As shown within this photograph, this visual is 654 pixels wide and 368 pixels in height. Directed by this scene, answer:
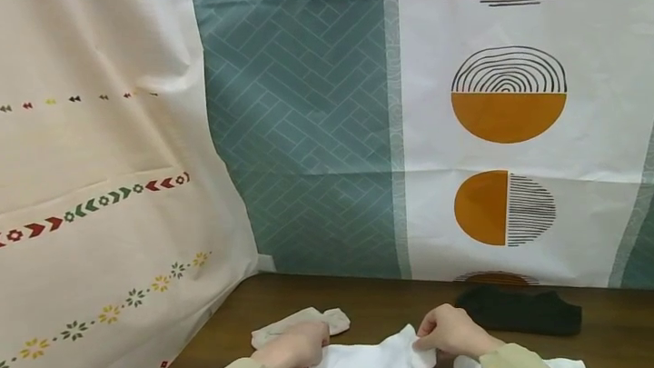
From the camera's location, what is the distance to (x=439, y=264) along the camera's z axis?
70.8cm

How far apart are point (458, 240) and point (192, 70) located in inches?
18.92

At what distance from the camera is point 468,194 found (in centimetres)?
63.4

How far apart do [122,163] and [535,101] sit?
561mm

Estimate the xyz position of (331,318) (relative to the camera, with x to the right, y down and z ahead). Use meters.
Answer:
(0.009, 0.232, 0.671)

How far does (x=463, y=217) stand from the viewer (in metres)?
0.650

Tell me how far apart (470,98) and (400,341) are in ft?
1.264

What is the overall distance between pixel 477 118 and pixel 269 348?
420 mm

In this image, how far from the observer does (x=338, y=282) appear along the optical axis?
79.7cm

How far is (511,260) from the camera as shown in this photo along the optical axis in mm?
669

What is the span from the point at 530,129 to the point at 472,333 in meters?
0.311

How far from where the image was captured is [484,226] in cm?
64.9

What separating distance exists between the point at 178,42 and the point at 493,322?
61.8 cm

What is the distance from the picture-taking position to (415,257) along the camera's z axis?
0.710 m

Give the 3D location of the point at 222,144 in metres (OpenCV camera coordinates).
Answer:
(-0.157, -0.067, 0.688)

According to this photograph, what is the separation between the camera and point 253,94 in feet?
2.082

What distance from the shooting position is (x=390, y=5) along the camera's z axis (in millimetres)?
572

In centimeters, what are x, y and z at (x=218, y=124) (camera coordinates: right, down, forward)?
(-15.9, -9.8, 67.1)
